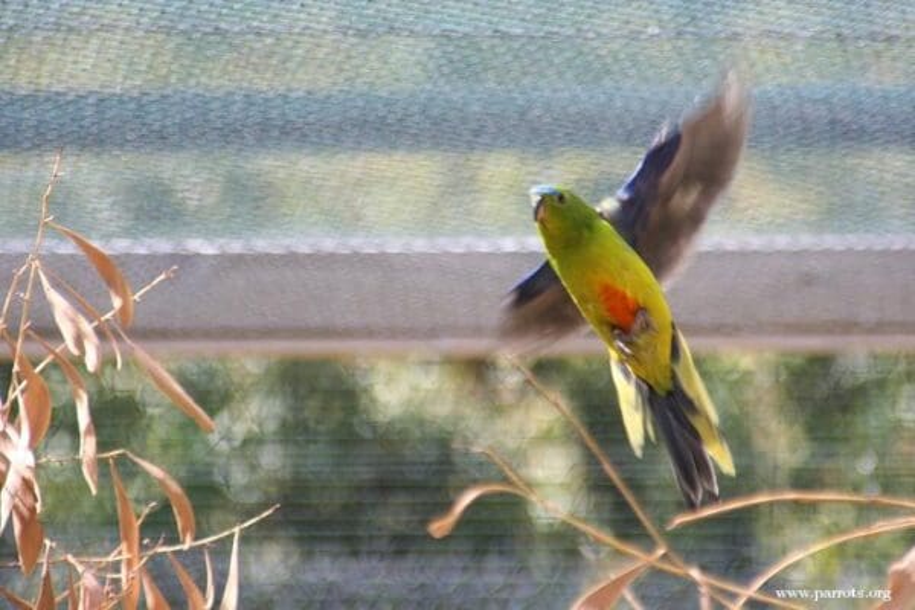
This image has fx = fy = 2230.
- Estimate depth: the thin twig at <609, 468>. Give it in meters. Just the number.
= 1.09
- Tell me the distance between the camera and the dried brown leaf at <80, 417>. Give it in meters. Just the number.
= 1.15
- depth of the parrot at <635, 340>
Give it in meters. Just the number.
= 1.26
- How far does the camera sit from the surface at <905, 438> (meters)? Just the number.
= 1.55
- please estimate depth for the surface at <560, 104>
Give it in meters. Just the number.
= 1.33
- Distance of the surface at <792, 226> from the lens (meters)? Just the number.
= 1.31
- depth from camera for the surface at <139, 141>
Give it in meters. Just the number.
= 1.36
- how far the parrot at <635, 340> from the thin twig at <609, 468>
Give it in meters. Just the number.
= 0.18
